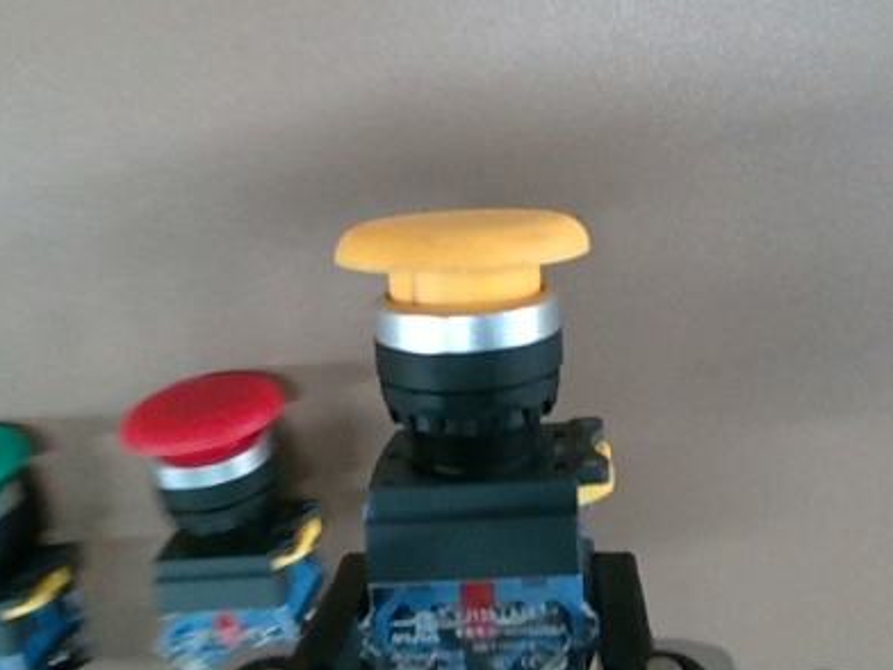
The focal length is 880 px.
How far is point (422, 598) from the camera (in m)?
0.136
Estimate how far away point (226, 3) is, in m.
0.217
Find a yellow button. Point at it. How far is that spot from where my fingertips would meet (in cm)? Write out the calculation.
Where the fingertips would meet: pixel (487, 598), depth ≈ 16.4 cm
Yellow button: pixel (461, 260), depth ≈ 13.6 cm
Ahead = object depth - fingertip depth = 13.6 - 16.4 = -2.8 cm
Right of the fingertips ≈ -0.2 cm
Down from the fingertips ≈ -6.2 cm
Distance = √(ahead² + right² + down²) = √((-2.8)² + (-0.2)² + (-6.2)²) = 6.8 cm
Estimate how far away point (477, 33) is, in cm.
21.6
